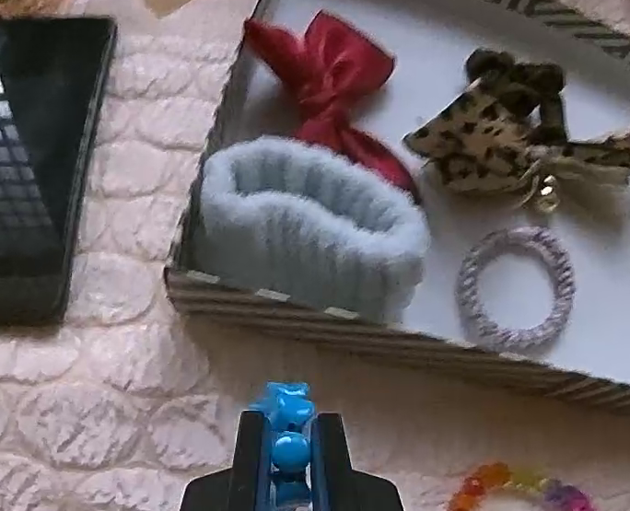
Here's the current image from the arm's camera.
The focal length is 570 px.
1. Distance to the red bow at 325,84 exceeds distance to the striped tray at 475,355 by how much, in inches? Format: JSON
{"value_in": 2.2}
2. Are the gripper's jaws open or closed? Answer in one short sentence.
The jaws are closed on a bright blue beaded item.
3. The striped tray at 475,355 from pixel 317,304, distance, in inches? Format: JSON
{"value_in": 2.2}
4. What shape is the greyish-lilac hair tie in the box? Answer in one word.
Ring
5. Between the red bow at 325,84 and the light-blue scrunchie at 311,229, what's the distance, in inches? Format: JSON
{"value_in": 3.6}
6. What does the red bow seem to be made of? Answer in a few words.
Shiny, satin-like fabric
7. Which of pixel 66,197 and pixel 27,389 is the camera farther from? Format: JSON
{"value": "pixel 66,197"}
